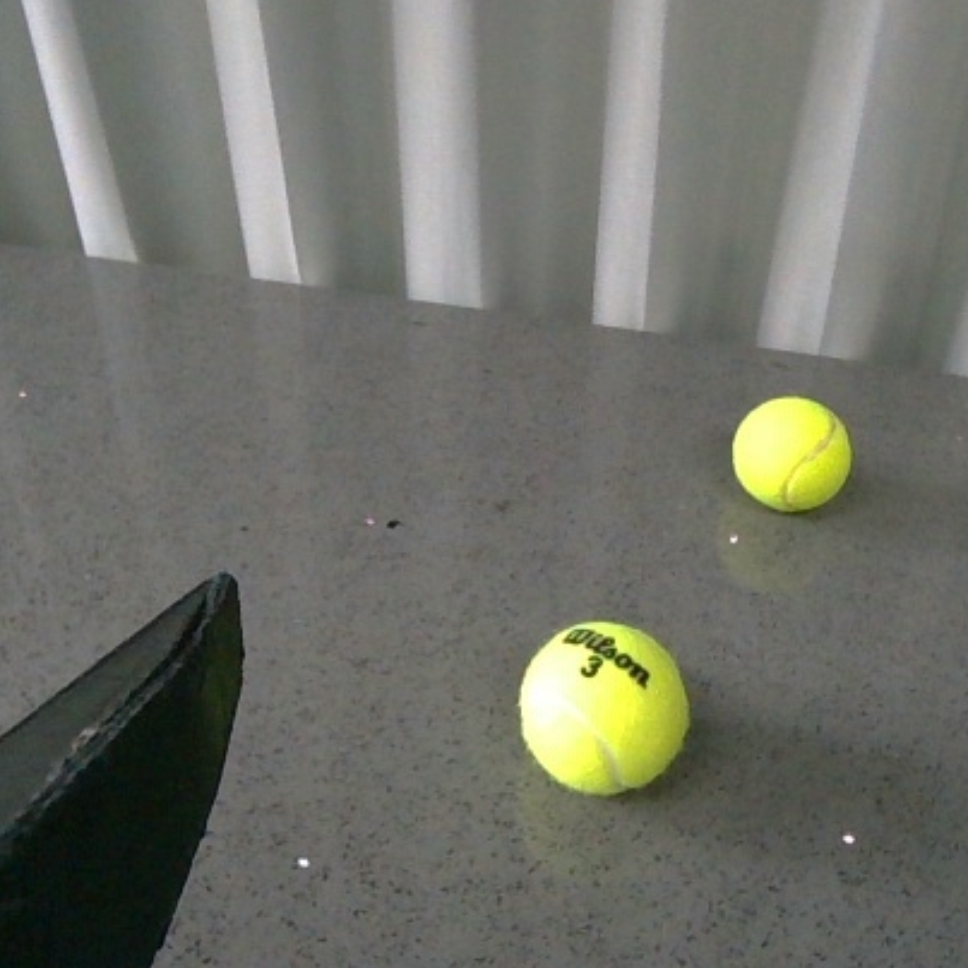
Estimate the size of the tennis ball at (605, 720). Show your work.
Actual span ≈ 6.6 cm
Opposite edges: (605, 623), (605, 796)
Apparent span = 796 − 623 = 173 px
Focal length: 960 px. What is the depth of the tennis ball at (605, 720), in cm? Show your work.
Depth = focal length × actual span ÷ apparent span = 960 × 6.6 ÷ 173 = 36.6 cm
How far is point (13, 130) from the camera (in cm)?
81.0
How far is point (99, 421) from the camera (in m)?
0.612
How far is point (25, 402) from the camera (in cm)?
62.8
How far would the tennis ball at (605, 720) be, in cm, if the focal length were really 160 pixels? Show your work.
Depth = focal length × actual span ÷ apparent span = 160 × 6.6 ÷ 173 = 6.1 cm
